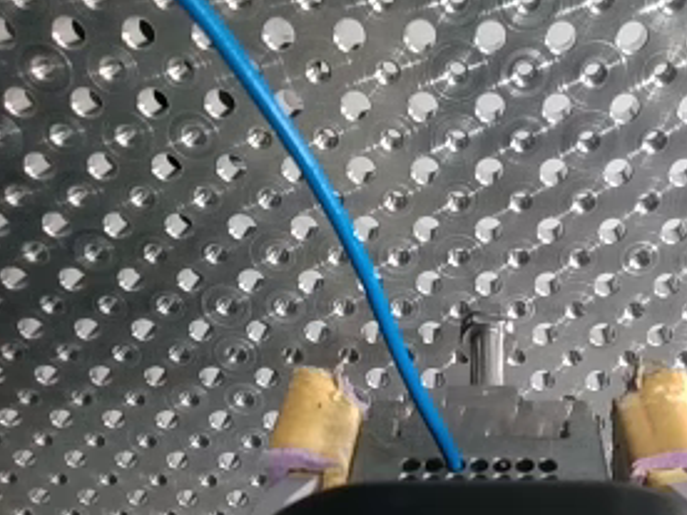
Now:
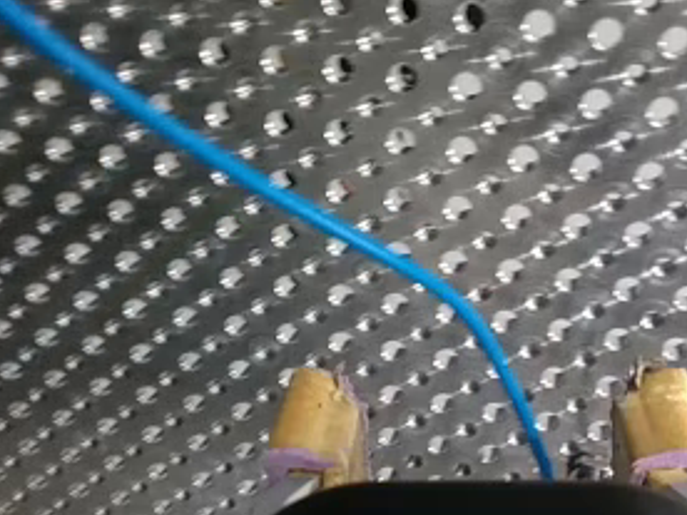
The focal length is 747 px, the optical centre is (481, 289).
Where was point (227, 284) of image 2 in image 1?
[31, 174]
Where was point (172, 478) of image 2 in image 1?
[29, 421]
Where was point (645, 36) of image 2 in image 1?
out of view
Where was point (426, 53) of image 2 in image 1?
out of view
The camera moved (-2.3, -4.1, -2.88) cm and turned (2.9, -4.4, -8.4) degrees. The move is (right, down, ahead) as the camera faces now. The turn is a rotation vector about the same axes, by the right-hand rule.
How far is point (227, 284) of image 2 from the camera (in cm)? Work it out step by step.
In image 1: (31, 174)
Lens distortion: small
With the camera's turn undone = (31, 174) rotated by (-2.9, 4.4, 8.4) degrees = (127, 159)
Disparity in y = 159 - 284 = -125 px
Pixels from centre = 159 - 289 = -130 px
Depth = (focal length · move down - pixels from centre · move ahead) / disparity = (747 · (-4.1) - (-130) · (-2.88)) / (-125) = (-3062.7 - 374.4) / (-125) = -3437.1 / (-125) = 27.5 cm
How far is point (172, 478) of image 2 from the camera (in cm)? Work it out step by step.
In image 1: (29, 421)
Lens distortion: small
With the camera's turn undone = (29, 421) rotated by (-2.9, 4.4, 8.4) degrees = (84, 392)
Disparity in x = 84 - 172 = -88 px
Pixels from centre = 84 - 481 = -397 px
Depth = (focal length · move right - pixels from centre · move ahead) / disparity = (747 · (-2.3) - (-397) · (-2.88)) / (-88) = (-1718.1 - 1143.36) / (-88) = -2861.46 / (-88) = 32.5 cm
